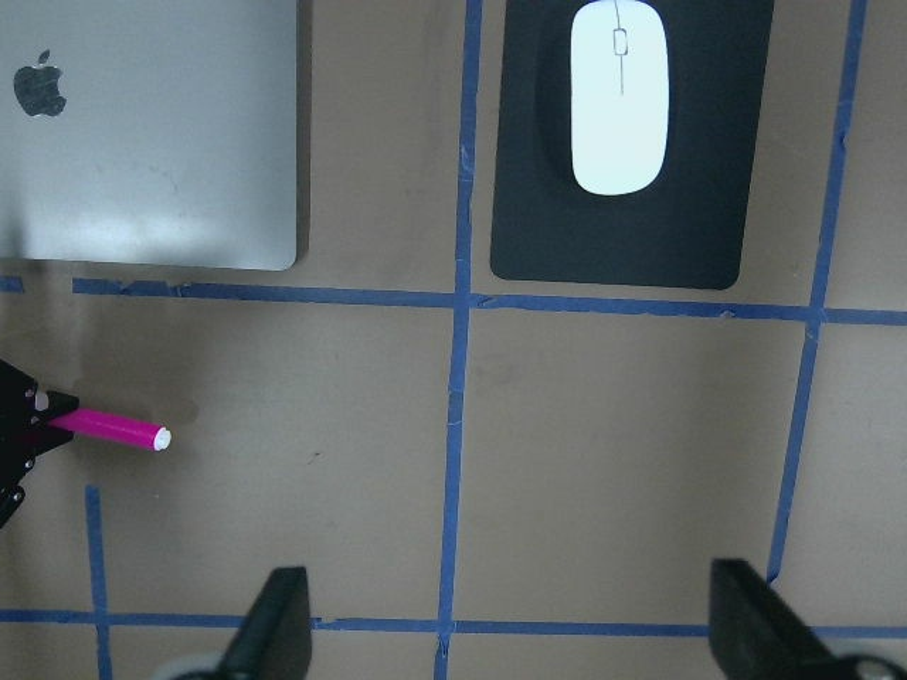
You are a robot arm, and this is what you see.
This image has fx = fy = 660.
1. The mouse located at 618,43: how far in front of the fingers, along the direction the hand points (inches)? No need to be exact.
10
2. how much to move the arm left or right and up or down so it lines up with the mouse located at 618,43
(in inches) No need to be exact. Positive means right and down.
(+3, -8)
